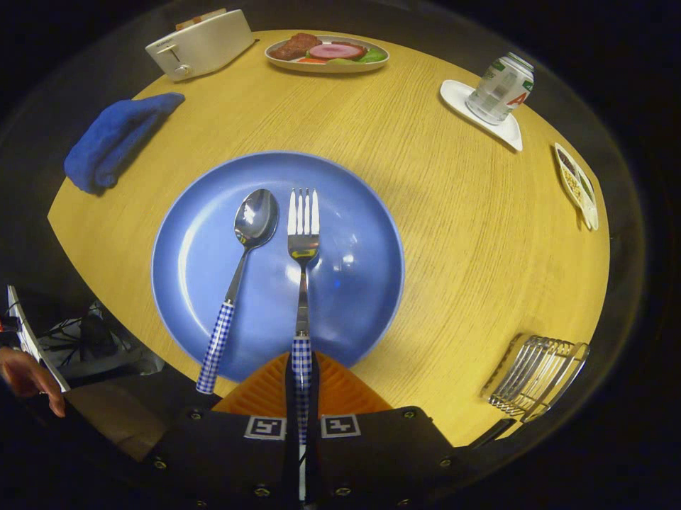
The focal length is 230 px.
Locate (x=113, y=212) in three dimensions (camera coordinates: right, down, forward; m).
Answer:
(-0.282, -0.068, 0.185)

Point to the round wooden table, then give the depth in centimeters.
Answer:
[468,241], 20.3 centimeters

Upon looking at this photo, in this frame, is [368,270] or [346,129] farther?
[346,129]

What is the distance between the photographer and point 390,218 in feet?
0.56

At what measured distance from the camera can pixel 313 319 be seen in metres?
0.17

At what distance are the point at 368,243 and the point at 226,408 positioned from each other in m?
0.16

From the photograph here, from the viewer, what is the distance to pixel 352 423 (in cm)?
6.1

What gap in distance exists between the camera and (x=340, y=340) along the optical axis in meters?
0.17

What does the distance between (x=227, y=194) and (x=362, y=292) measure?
149 millimetres

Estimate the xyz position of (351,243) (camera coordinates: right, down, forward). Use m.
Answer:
(0.009, -0.011, 0.186)

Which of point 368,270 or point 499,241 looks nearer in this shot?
point 368,270

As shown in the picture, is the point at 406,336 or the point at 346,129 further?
the point at 346,129

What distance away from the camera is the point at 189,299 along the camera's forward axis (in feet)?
0.54

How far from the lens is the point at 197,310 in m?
0.16

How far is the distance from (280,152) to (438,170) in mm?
156

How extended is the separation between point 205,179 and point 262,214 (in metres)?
0.06

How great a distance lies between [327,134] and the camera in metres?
0.21

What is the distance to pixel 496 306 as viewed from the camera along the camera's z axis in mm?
194

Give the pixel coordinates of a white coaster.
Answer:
[511,130]

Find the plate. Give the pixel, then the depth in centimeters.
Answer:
(199, 241), 17.4 centimeters
